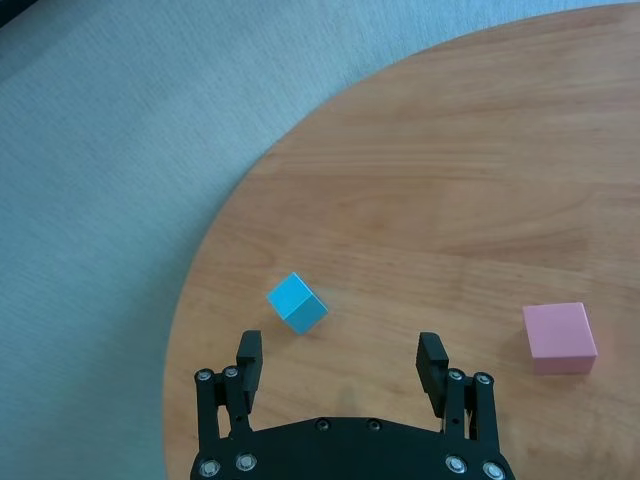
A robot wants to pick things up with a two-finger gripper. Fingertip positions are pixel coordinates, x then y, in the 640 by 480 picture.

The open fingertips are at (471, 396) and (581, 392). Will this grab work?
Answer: No

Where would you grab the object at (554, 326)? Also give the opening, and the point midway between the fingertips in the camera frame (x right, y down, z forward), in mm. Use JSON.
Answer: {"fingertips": [[507, 348], [610, 342]], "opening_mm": 53, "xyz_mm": [140, 59, 227]}

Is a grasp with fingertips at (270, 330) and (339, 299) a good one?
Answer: Yes

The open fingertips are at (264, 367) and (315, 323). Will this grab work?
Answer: No

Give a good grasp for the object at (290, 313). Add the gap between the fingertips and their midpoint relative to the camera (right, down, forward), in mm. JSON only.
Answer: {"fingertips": [[277, 329], [326, 287]], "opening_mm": 52, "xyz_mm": [-11, 52, 318]}

